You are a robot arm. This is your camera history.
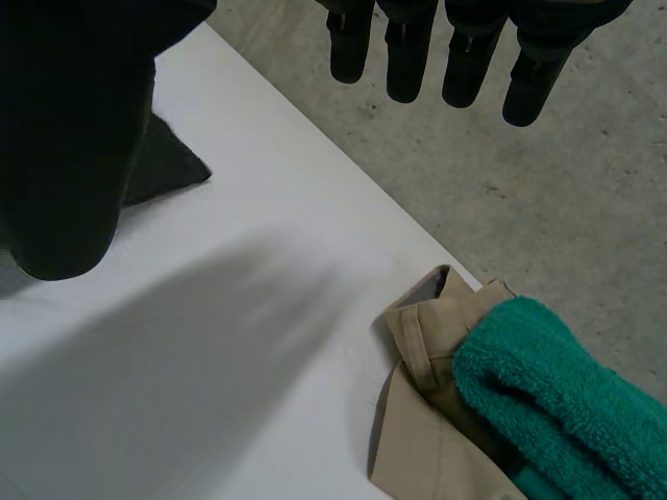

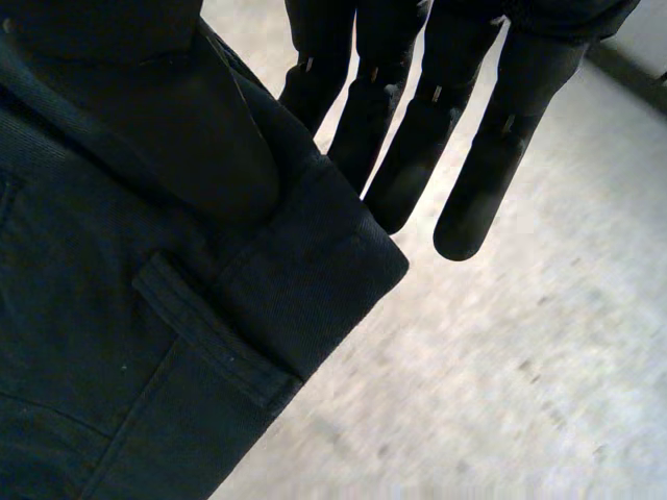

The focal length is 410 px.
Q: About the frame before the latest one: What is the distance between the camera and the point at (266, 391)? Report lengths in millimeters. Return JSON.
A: {"answer_mm": 213}
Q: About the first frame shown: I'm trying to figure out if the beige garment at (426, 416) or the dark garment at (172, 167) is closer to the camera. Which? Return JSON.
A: {"answer": "beige garment"}
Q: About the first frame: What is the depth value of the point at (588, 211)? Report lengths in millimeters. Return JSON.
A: {"answer_mm": 534}
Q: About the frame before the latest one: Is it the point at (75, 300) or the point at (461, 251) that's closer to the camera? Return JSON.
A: {"answer": "point at (75, 300)"}
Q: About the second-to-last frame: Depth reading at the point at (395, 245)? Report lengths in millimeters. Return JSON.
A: {"answer_mm": 478}
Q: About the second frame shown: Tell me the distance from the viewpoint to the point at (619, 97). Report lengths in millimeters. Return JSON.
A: {"answer_mm": 1090}
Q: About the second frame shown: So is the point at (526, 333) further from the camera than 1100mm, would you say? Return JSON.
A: {"answer": false}
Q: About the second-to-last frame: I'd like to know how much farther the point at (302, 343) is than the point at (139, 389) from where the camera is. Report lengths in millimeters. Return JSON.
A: {"answer_mm": 85}
